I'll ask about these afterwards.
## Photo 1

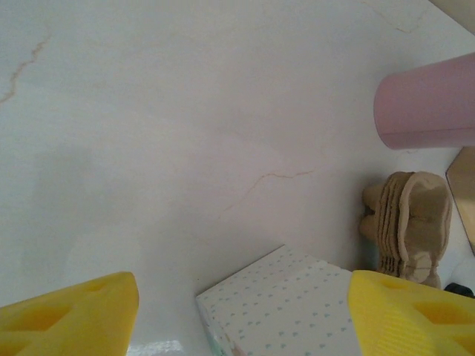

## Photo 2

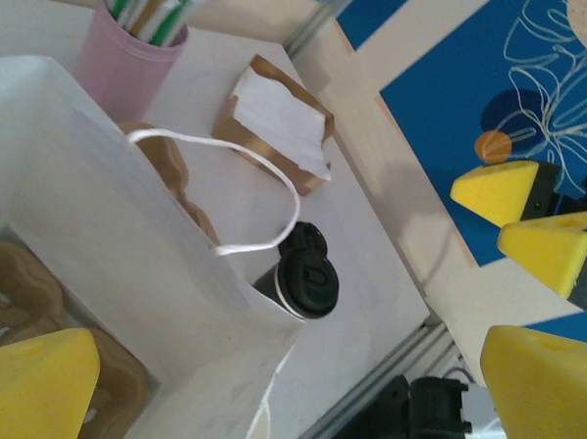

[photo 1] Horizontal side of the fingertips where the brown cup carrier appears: right
